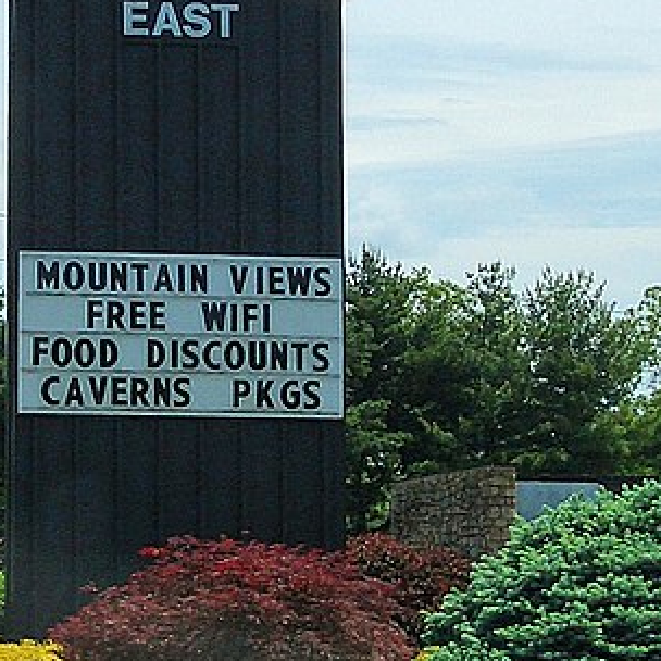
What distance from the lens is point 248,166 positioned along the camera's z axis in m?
18.0

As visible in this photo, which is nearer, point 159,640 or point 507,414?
point 159,640

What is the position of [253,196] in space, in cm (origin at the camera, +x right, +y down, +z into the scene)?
(-61, -106, 1793)

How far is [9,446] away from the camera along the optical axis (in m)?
17.6

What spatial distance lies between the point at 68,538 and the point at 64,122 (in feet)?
10.6

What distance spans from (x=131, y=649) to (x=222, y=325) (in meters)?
4.65

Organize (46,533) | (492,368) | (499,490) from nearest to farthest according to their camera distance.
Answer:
1. (46,533)
2. (499,490)
3. (492,368)

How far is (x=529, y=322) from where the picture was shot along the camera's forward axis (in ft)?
173

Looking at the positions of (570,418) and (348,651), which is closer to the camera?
(348,651)

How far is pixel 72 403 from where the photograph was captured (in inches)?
685

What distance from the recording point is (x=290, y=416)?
58.3ft

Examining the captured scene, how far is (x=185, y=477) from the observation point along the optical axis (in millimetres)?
17580

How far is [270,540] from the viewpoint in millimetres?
17712

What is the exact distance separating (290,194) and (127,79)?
62.0 inches

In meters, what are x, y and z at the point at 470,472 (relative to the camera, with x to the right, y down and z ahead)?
(1.60, 1.62, 25.73)

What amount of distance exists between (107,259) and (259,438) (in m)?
1.83

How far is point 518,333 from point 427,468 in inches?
266

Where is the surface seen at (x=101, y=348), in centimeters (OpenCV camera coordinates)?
(-176, 14, 1744)

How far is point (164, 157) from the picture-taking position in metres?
17.9

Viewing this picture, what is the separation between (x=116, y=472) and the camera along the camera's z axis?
17.5 meters

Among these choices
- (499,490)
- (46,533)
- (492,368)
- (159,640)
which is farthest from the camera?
(492,368)

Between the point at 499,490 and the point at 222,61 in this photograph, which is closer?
the point at 222,61

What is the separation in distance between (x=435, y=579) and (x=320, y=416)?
1665 mm
